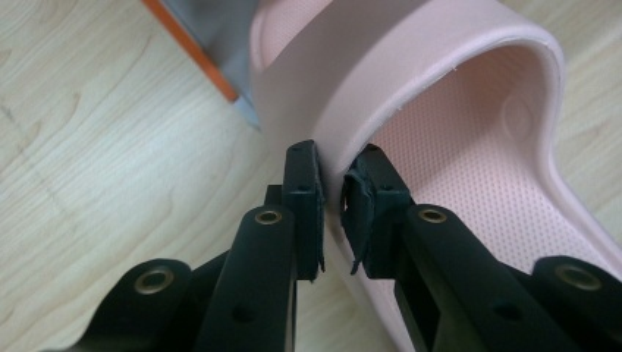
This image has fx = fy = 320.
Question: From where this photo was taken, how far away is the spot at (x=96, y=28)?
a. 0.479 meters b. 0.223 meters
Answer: b

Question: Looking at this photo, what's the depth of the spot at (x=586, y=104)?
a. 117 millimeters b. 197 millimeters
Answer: b

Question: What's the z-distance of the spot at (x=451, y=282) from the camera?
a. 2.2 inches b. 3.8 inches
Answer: a

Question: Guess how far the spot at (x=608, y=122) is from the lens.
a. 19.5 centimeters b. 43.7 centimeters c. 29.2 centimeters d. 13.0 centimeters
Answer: a

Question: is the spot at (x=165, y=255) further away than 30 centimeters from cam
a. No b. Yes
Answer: a

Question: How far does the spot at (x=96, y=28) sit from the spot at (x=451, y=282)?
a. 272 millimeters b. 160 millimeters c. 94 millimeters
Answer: a

